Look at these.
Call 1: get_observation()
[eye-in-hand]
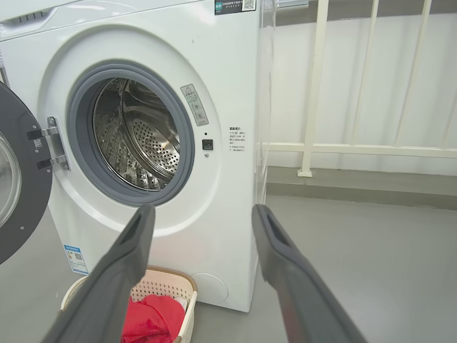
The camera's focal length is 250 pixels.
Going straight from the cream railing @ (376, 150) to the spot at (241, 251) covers 4 feet.
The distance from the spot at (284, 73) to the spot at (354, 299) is 4 feet.
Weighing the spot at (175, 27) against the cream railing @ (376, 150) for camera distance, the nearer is the spot at (175, 27).
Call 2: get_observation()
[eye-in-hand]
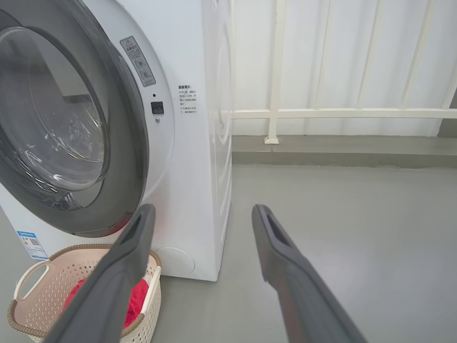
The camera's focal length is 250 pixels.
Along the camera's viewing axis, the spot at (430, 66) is 4 feet out.
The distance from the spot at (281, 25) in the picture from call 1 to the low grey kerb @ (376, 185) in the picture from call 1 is 3 feet.
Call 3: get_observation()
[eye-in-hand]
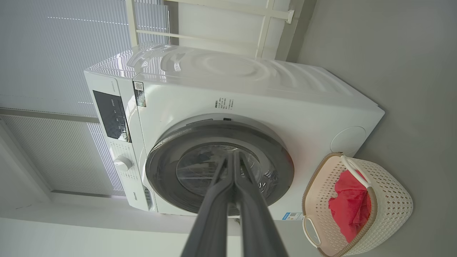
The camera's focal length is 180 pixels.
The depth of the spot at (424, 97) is 1 foot.
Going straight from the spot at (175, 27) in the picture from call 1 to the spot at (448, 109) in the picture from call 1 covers 5 feet.
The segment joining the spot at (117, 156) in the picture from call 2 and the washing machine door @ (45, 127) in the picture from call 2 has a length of 1 foot.
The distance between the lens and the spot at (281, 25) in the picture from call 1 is 4 feet.
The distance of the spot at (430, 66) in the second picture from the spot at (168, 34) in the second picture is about 5 feet.
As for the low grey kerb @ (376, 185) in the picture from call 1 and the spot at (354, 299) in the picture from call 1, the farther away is the low grey kerb @ (376, 185) in the picture from call 1.
